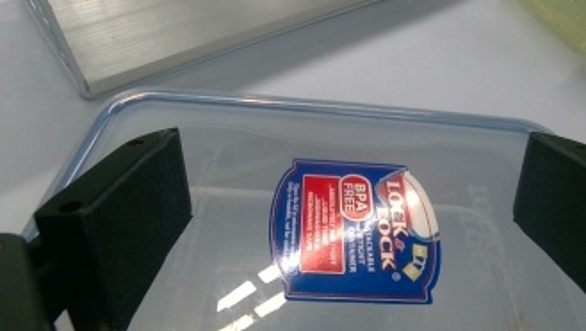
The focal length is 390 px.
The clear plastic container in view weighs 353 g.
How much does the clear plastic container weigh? 353 g
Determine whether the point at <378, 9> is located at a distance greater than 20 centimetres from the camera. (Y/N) Y
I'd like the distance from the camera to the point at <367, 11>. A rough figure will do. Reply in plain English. The point at <367, 11> sits about 34 centimetres away.
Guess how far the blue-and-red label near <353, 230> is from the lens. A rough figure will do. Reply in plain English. That's 12 centimetres.
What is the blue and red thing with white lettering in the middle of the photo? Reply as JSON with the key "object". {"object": "label"}
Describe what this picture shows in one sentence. Black gripper fingers are positioned on either side of a clear plastic container lid with a blue and red label, resting on a pale surface.
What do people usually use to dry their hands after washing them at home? A towel
